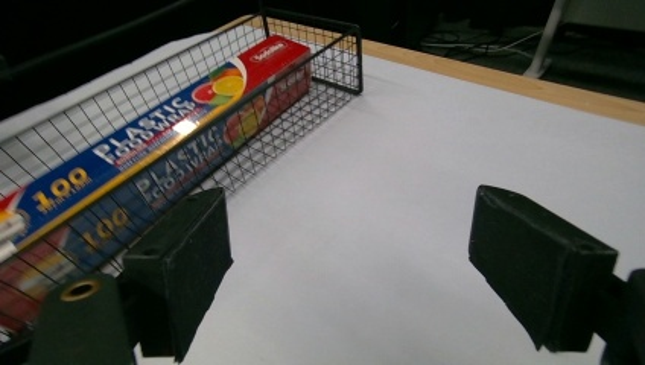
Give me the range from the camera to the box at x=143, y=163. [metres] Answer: Maybe 0.245 metres.
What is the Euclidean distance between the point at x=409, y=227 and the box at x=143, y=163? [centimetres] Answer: Just about 20.6 centimetres.
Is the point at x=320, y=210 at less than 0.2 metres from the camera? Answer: No.
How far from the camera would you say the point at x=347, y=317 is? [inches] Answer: Around 8.4 inches.
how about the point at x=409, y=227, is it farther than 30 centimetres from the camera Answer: No.
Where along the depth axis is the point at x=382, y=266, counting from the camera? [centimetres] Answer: About 23.5 centimetres.
